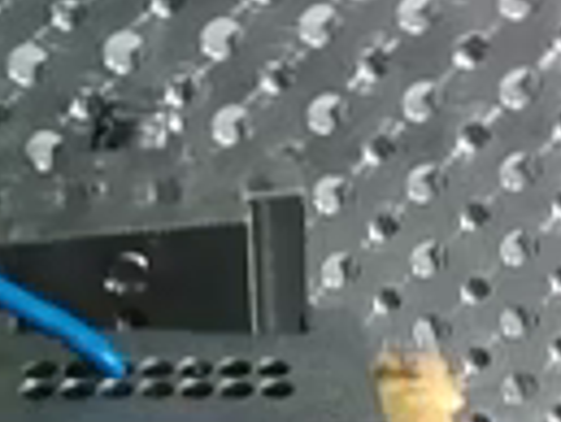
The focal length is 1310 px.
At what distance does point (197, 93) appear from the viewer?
0.265 meters

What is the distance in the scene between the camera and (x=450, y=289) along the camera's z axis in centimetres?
29.6

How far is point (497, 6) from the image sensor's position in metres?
0.265

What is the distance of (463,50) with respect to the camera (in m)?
0.271

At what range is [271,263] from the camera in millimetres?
159

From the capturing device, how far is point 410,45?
0.875ft

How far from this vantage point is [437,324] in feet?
0.993

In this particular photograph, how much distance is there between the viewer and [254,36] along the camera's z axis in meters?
0.262
